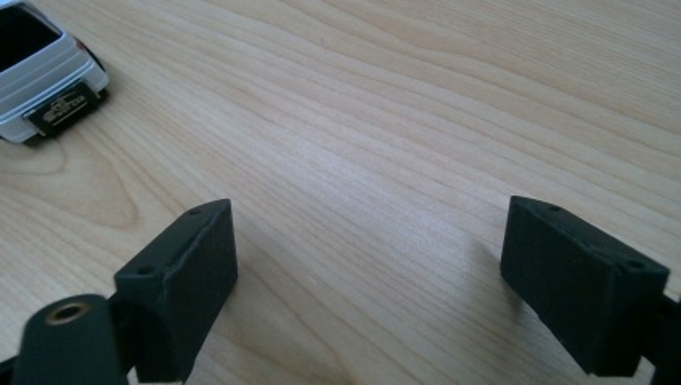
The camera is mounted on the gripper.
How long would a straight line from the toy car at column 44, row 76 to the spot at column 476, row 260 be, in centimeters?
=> 15.2 centimeters
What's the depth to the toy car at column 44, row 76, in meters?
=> 0.115 meters
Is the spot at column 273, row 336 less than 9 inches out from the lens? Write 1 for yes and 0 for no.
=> 1
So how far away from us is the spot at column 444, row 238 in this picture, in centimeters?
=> 10.9 centimeters
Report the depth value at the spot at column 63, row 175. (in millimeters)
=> 120 millimeters
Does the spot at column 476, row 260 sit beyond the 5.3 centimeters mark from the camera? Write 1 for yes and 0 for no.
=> 1
